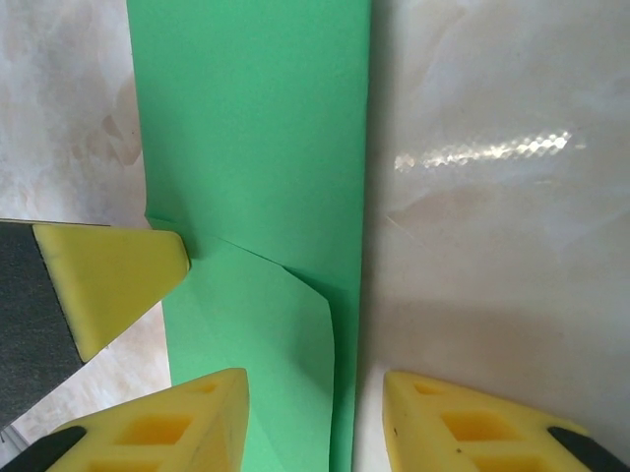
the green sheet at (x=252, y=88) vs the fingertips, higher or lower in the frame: higher
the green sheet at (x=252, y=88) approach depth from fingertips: 0.035 meters
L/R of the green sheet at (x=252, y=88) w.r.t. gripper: left
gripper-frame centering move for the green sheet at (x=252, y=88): 0.016 meters left and 0.065 meters up
